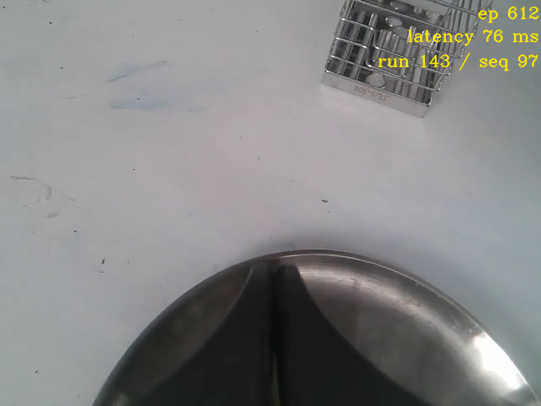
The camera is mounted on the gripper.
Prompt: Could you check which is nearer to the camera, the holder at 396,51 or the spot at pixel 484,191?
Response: spot at pixel 484,191

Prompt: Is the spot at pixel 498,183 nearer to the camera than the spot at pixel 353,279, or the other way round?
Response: spot at pixel 353,279

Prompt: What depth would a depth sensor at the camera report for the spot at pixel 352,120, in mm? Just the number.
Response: 360

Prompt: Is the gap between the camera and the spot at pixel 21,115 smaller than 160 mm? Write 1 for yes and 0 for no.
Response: 0

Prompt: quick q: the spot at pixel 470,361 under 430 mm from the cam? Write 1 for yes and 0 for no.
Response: 1

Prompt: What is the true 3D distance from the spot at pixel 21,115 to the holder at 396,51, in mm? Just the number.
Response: 341

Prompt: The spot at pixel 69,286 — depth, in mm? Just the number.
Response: 248

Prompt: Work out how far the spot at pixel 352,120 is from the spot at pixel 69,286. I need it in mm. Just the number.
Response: 249

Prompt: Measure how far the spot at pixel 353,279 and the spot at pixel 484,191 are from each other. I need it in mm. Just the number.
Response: 145

